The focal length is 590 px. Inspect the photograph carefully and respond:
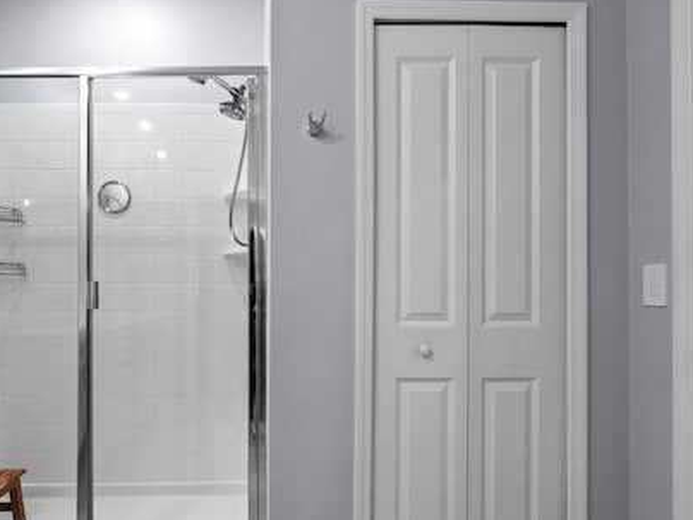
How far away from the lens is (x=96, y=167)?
2.08 meters

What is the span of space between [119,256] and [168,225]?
0.22m

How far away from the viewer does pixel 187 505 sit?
2.19 m

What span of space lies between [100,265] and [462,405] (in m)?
1.36

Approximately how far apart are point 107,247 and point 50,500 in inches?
38.2

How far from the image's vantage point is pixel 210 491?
2196 mm

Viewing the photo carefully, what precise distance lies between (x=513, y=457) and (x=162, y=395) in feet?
4.23

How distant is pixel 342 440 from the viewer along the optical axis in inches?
77.5

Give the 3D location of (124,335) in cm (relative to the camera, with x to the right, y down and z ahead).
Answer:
(-83, 28, 212)

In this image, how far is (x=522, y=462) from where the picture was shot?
6.79 ft

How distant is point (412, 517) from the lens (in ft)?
6.55

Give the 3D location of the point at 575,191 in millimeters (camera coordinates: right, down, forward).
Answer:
(747, -223, 2104)

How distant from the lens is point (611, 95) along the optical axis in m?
2.16

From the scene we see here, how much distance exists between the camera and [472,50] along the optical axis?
6.88 feet

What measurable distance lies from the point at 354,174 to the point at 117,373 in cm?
112

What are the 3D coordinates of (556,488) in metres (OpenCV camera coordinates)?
(0.70, 0.77, 2.08)

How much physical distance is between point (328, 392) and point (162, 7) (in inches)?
91.3

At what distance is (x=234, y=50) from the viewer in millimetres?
3175
